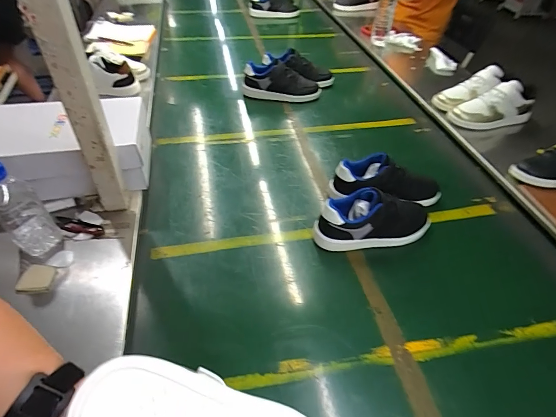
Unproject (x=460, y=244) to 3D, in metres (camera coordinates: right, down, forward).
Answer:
(0.356, 0.071, 0.659)

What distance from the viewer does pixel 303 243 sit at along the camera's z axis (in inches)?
24.89

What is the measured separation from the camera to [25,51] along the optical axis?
1.928 metres

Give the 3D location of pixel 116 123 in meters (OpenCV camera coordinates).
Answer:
(-0.353, -0.186, 0.736)

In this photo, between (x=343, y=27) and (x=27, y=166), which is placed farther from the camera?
(x=343, y=27)

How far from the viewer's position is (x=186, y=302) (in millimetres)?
534

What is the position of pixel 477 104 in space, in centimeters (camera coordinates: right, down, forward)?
(53.4, -27.8, 91.2)

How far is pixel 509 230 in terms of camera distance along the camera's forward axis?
67.9 centimetres

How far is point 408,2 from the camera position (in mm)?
1518

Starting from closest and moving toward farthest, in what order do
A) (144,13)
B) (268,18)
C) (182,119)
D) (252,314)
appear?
1. (252,314)
2. (182,119)
3. (268,18)
4. (144,13)

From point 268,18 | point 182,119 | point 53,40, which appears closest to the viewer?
point 53,40

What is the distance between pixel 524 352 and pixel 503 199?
1.163ft

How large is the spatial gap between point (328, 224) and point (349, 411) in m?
0.287

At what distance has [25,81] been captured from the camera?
1957 millimetres

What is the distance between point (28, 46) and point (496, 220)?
241.5 centimetres

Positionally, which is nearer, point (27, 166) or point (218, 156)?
point (27, 166)

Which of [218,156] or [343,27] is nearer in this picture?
[218,156]

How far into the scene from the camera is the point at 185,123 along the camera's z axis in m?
0.924

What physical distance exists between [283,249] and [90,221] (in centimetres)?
35.2

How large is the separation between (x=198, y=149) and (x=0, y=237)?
1.411 feet

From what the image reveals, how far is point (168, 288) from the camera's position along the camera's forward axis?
1.810 ft

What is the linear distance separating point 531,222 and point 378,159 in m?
0.352

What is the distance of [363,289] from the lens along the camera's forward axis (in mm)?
571
